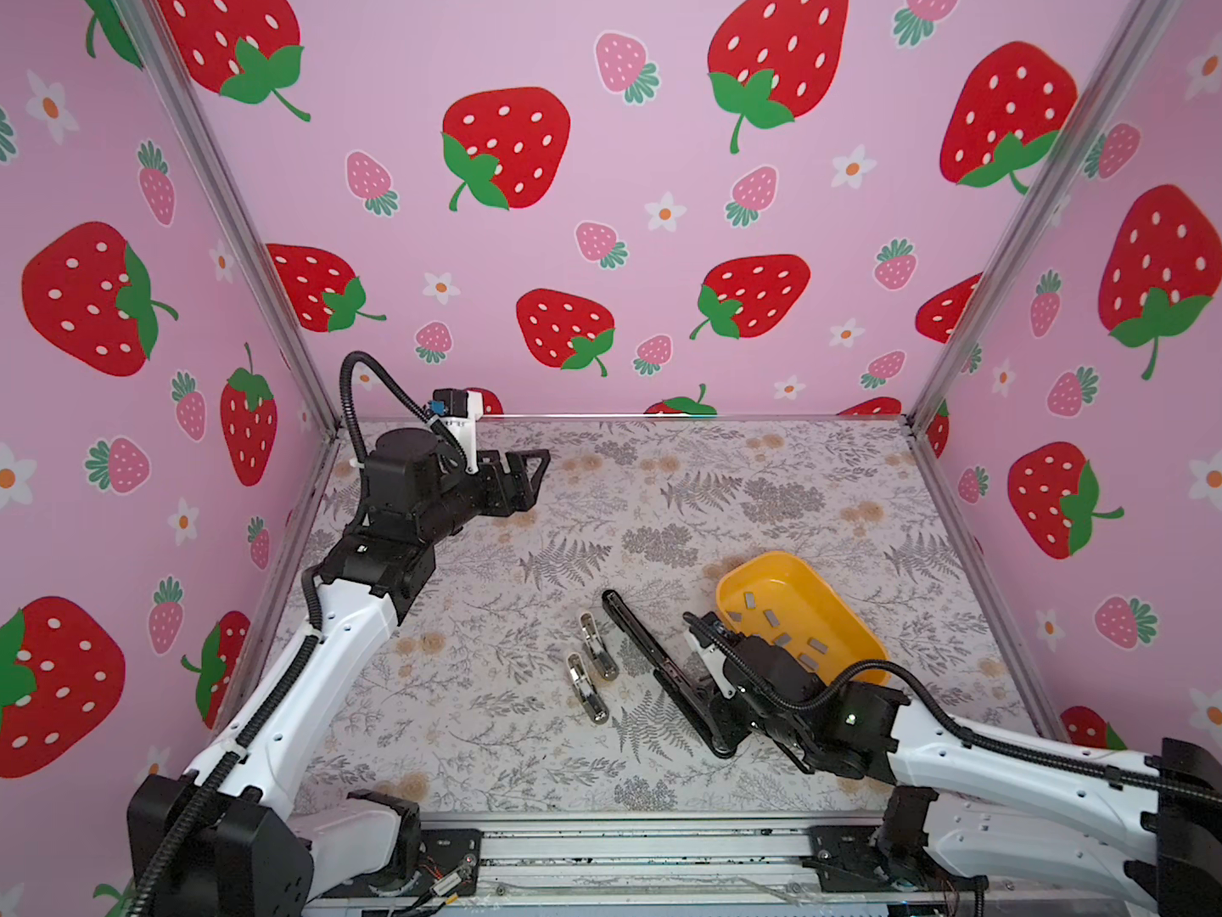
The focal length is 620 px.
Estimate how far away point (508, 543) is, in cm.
105.7
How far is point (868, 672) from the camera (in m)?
0.62
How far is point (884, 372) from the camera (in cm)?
119.0
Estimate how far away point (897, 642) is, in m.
0.94
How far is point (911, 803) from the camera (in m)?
0.67
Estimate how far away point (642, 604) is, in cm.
98.4
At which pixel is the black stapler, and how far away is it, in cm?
(669, 675), 88.2 cm
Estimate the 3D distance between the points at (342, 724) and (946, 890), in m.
0.79
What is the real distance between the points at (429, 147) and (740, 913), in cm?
107.3
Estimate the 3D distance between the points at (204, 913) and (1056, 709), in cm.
107.3
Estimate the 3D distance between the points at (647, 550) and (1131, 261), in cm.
75.8
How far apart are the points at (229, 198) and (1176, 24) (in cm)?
123.1
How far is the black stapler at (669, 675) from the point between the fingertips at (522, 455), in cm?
38.3
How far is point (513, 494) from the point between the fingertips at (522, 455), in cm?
9.2
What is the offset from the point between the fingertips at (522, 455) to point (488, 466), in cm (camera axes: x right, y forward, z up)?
-2.4, -10.8, -1.6
